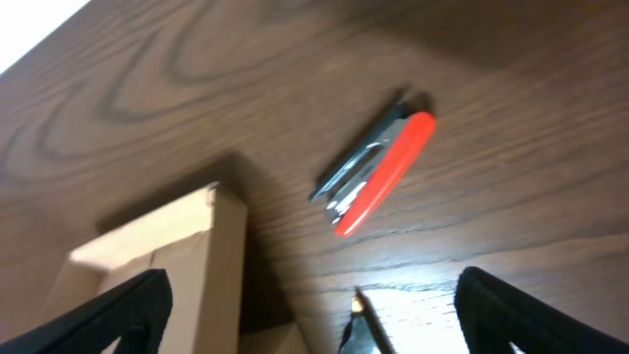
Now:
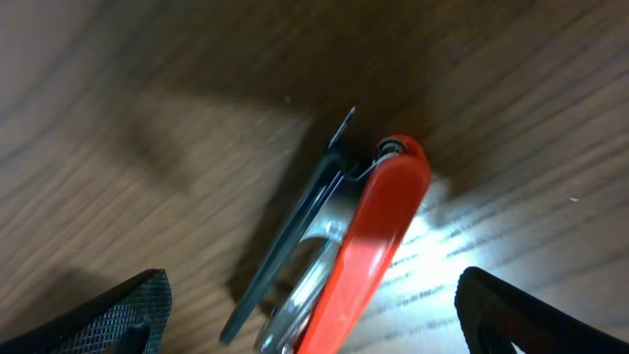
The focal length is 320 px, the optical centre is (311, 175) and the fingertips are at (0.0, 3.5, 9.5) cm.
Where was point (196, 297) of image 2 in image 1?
[295, 183]
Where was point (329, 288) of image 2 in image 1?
[373, 174]
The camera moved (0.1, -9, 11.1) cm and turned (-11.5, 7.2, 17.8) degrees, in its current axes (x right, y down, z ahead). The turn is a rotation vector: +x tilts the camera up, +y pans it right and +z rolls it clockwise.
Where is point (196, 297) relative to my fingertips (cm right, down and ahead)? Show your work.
Match in image 1: (295, 183)
Lens distortion: small
Without the rotation = (295, 183) rotated by (11.5, -7.2, -17.8) degrees = (247, 130)
Shift in y = 130 − 297 = -167 px
Pixels from centre = 130 − 175 = -45 px
Depth = (focal length × move down − pixels from centre × move ahead) ÷ shift = (320 × (-9) − (-45) × 11.1) ÷ (-167) = (-2880 − (-499.5)) ÷ (-167) = -2380.5 ÷ (-167) = 14.3 cm
Right of the camera = (x − centre x) × depth ÷ focal length = (196 − 311) × 14.3 ÷ 320 = -5.1 cm
Down from the camera = (y − centre y) × depth ÷ focal length = (297 − 175) × 14.3 ÷ 320 = 5.5 cm
From the fingertips = (right, down, depth) − fingertips = (-5.1, 5.5, 14.3) − (0.0, 3.5, 9.5) = (-5.1, 2.0, 4.8) cm
Between the fingers? no
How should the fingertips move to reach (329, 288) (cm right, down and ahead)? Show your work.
Match in image 1: (373, 174)
Lens distortion: small
Without the rotation = (373, 174) rotated by (11.5, -7.2, -17.8) degrees = (320, 97)
Shift in y = 97 − 288 = -191 px
Pixels from centre = 97 − 175 = -78 px
Depth = (focal length × move down − pixels from centre × move ahead) ÷ shift = (320 × (-9) − (-78) × 11.1) ÷ (-191) = (-2880 − (-865.8)) ÷ (-191) = -2014.2 ÷ (-191) = 10.5 cm
Right of the camera = (x − centre x) × depth ÷ focal length = (329 − 311) × 10.5 ÷ 320 = 0.6 cm
Down from the camera = (y − centre y) × depth ÷ focal length = (288 − 175) × 10.5 ÷ 320 = 3.7 cm
From the fingertips = (right, down, depth) − fingertips = (0.6, 3.7, 10.5) − (0.0, 3.5, 9.5) = (0.6, 0.2, 1.0) cm
Between the fingers? maybe
